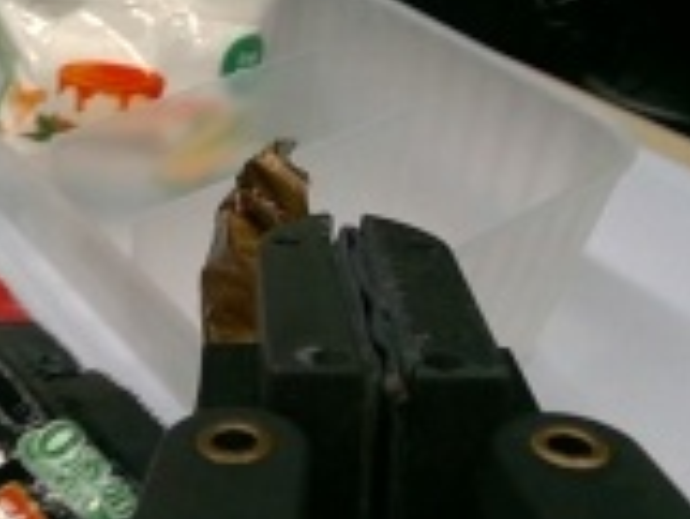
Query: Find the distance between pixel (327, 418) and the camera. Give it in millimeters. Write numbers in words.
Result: eighty millimetres
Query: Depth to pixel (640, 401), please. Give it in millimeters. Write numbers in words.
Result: three hundred forty-one millimetres
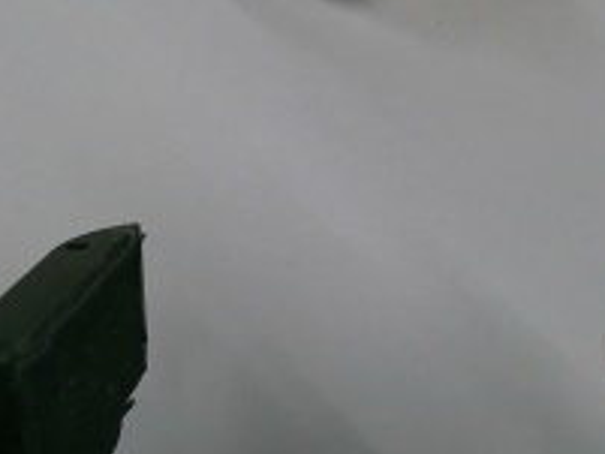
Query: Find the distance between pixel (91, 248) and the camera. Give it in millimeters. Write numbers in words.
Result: eighty-eight millimetres
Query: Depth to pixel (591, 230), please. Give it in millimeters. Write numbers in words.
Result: one hundred eighty-seven millimetres
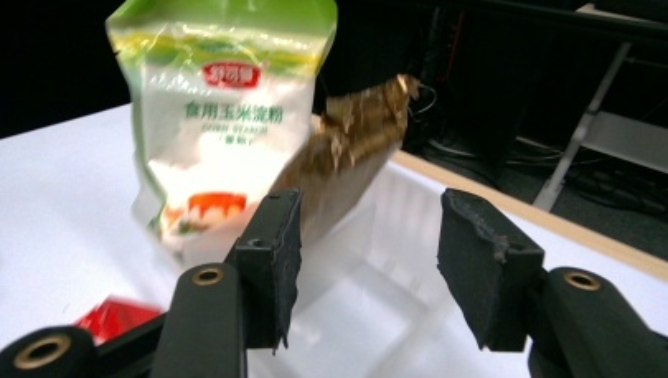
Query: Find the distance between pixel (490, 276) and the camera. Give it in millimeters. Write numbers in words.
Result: seventy-four millimetres
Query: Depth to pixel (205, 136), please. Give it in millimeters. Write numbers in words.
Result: two hundred fifty-eight millimetres
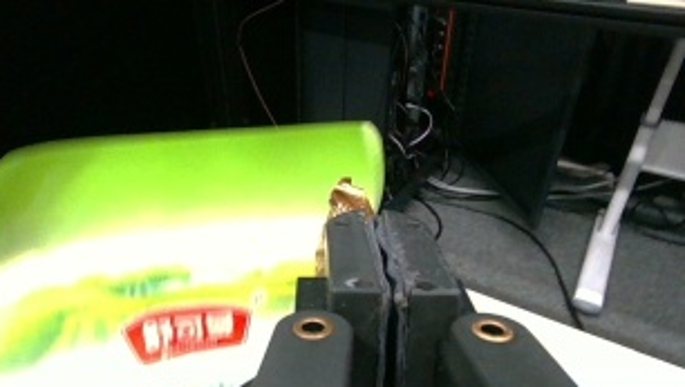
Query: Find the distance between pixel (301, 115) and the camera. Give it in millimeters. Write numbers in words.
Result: one thousand three hundred eighty-seven millimetres
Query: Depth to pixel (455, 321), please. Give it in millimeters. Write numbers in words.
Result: seventy-four millimetres
